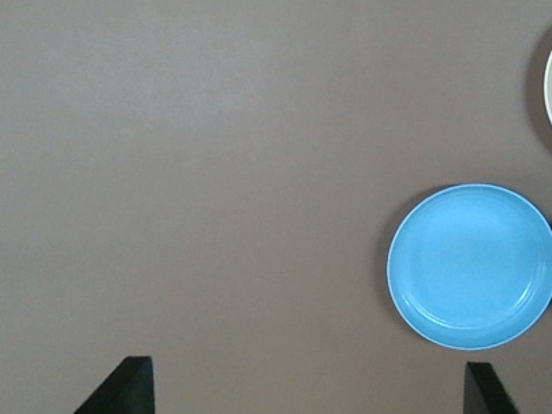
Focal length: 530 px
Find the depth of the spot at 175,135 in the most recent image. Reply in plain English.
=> It's 63 centimeters away.
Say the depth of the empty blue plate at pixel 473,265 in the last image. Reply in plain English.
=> 60 centimeters.
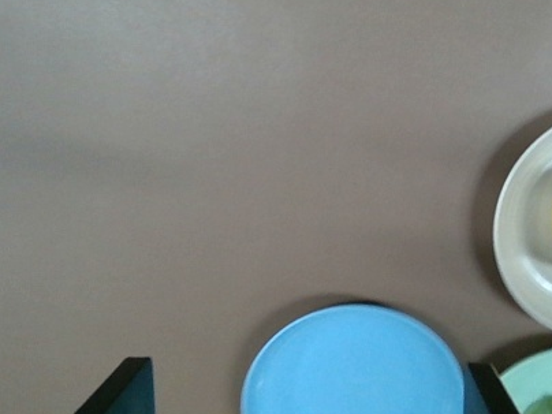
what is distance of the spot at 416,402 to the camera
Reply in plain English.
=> 47 centimeters, roughly.
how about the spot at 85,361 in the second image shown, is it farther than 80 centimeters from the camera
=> nope
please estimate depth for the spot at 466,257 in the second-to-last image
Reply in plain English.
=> 60 centimeters from the camera.
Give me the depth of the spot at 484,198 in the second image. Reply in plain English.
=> 43 centimeters, roughly.
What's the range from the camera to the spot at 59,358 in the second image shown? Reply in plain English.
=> Estimated at 52 centimeters.
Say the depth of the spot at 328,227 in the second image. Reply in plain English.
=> That's 46 centimeters.
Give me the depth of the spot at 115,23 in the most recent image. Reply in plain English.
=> The spot at 115,23 in the most recent image sits about 44 centimeters away.
